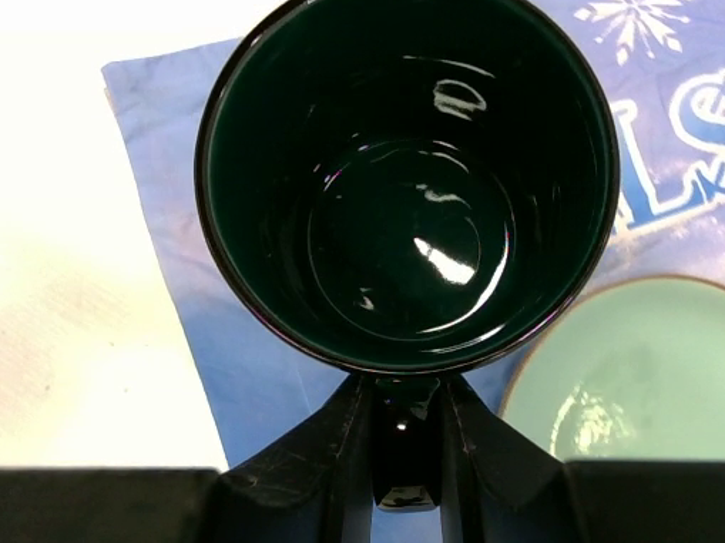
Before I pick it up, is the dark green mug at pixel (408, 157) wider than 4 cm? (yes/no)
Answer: Yes.
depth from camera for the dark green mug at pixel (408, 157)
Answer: 15.9 cm.
